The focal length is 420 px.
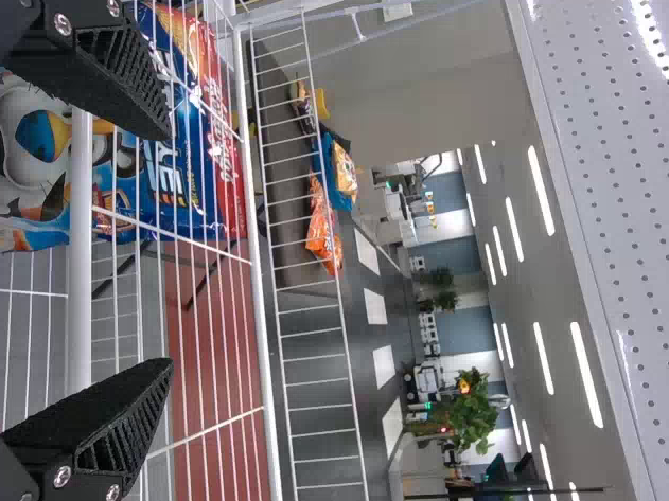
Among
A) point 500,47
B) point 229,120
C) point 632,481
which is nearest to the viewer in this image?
point 632,481

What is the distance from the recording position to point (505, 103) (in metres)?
1.852

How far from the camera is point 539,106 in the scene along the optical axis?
0.449 m

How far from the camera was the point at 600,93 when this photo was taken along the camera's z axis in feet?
1.427

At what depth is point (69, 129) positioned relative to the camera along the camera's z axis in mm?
434

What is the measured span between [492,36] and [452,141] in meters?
0.651

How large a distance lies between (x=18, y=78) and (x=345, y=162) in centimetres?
122.7

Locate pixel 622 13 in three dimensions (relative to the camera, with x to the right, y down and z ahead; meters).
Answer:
(0.313, -0.259, 0.445)

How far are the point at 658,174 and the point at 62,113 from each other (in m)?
0.612

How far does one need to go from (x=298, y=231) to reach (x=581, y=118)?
906 millimetres

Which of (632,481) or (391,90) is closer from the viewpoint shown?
(632,481)

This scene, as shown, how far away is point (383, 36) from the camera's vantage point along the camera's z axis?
1652 mm

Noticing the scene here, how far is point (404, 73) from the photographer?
63.56 inches

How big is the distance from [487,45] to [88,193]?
1.646 meters

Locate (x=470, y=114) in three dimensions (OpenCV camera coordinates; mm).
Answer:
(629, -631, 1918)

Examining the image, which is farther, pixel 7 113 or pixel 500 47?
pixel 500 47

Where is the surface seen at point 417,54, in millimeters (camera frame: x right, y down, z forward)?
(322, -767, 1610)

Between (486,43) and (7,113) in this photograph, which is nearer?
(7,113)

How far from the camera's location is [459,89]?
1711 millimetres

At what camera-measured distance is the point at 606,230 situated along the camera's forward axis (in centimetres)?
41.1

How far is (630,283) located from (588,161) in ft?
0.426

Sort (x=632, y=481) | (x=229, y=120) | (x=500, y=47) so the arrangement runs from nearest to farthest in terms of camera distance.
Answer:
1. (x=632, y=481)
2. (x=229, y=120)
3. (x=500, y=47)

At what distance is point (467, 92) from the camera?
1734 millimetres
